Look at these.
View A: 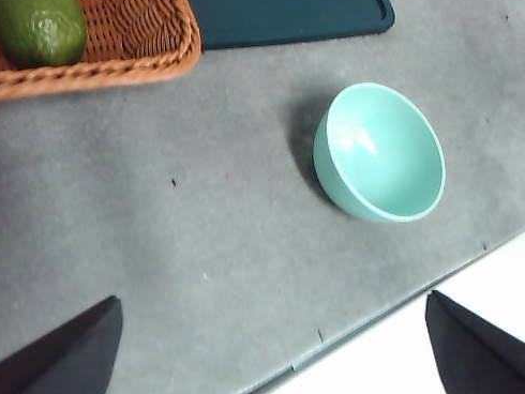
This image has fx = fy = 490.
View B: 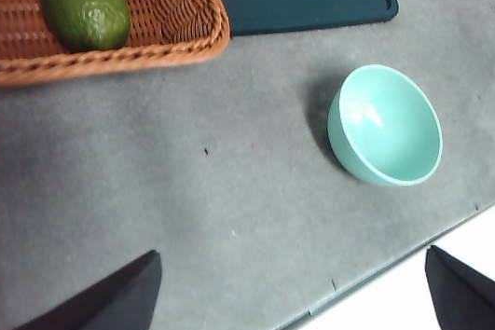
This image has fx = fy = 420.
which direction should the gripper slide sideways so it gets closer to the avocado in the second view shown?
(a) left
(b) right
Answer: (a) left
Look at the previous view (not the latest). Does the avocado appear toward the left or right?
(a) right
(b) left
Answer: (b) left
